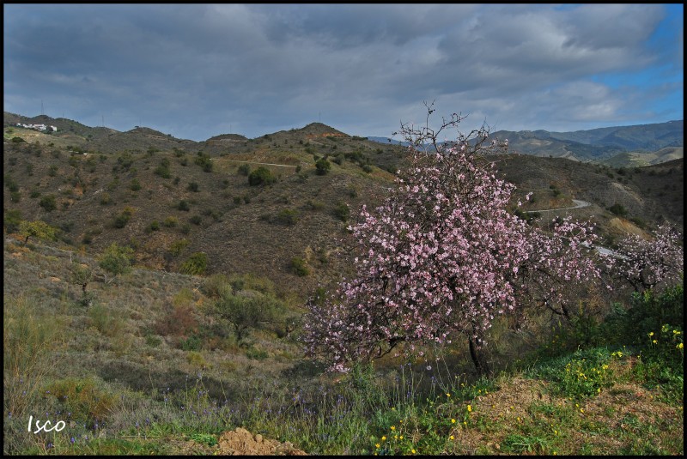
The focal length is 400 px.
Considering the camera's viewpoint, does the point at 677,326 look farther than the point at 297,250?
No

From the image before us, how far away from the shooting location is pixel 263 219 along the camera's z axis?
156 feet

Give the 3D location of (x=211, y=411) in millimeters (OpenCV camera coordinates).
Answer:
(-2274, 3141, 6973)

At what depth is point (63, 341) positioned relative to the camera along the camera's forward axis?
14.7 meters

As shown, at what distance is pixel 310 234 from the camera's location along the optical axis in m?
42.9

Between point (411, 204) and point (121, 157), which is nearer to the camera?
point (411, 204)

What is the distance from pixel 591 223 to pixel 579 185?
3049 centimetres

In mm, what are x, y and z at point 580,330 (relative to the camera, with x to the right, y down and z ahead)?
(4842, 2067, 8242)

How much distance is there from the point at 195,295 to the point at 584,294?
24384mm

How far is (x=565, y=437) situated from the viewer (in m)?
5.12

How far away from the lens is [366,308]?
7.55m

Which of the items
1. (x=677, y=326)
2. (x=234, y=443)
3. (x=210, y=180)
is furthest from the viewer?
(x=210, y=180)

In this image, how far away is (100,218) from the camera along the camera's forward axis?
51.7 m

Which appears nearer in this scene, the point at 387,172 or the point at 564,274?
the point at 564,274

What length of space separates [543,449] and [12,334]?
12549 millimetres

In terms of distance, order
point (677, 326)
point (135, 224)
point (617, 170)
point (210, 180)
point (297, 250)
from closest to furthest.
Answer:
point (677, 326) → point (297, 250) → point (135, 224) → point (210, 180) → point (617, 170)

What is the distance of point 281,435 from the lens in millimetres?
5758

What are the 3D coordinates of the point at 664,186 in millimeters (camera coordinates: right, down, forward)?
(53668, -7185, 67625)

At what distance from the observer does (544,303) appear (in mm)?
9672

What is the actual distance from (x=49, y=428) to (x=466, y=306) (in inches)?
290

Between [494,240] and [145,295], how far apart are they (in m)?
24.0

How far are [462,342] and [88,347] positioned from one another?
13.6 m

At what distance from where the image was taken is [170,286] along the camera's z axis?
98.0ft
